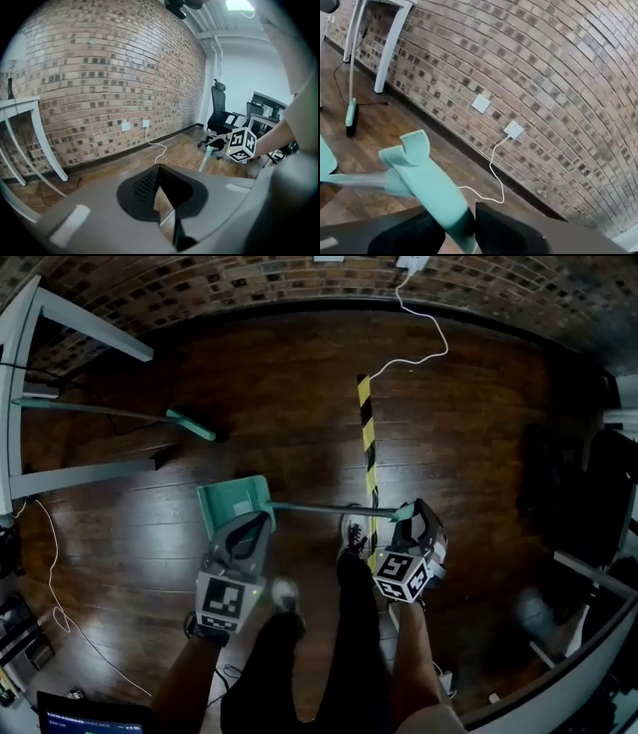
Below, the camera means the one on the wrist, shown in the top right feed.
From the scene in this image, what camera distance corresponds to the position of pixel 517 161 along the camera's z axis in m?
0.858

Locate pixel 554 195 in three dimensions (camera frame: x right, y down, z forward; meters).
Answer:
(0.612, 0.523, 0.870)

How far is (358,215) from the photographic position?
281mm

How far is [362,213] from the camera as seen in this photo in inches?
11.75

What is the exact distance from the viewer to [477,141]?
0.885m

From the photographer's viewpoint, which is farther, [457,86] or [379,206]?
[457,86]

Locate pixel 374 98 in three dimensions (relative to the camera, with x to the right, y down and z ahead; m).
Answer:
(-0.802, -0.244, 0.794)

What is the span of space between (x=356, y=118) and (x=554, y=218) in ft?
5.600

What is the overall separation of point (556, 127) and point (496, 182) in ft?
1.833

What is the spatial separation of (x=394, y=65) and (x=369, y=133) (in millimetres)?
590

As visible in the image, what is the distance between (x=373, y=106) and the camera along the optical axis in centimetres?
73.7

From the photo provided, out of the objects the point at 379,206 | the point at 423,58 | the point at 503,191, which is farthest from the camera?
the point at 503,191

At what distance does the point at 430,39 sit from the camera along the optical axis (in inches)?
28.41

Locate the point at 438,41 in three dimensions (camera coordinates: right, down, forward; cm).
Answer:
(-23.5, -54.8, 71.9)

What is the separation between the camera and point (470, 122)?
85.3cm

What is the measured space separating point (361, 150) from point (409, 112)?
50.8 cm

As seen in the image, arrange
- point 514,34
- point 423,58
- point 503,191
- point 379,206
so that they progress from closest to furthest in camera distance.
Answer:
point 379,206 → point 514,34 → point 423,58 → point 503,191

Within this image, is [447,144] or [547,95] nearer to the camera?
[547,95]

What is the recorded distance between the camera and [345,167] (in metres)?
0.368

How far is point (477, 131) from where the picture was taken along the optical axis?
86.2cm

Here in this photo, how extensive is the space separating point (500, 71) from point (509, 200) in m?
0.858

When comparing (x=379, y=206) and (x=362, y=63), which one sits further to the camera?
(x=362, y=63)

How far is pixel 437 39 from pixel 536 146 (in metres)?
0.921
